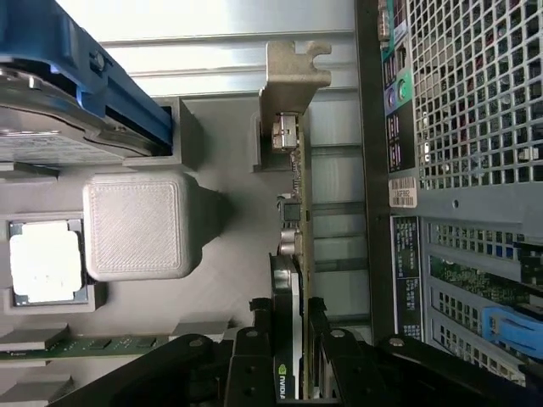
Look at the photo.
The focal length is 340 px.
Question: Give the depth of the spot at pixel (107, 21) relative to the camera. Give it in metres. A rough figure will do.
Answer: 0.23 meters.

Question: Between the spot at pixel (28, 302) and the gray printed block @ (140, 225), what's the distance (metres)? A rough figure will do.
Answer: 0.18 meters.

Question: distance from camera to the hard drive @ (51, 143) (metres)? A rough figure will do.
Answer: 0.14 meters.

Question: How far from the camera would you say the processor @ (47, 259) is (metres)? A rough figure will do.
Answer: 0.21 meters.

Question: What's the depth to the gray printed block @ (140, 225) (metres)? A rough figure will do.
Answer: 0.09 meters.

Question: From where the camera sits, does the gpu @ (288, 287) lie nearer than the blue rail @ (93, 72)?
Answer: No.

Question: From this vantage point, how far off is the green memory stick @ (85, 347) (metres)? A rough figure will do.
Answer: 0.21 meters.

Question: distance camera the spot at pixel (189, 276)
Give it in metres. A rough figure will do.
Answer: 0.23 meters.

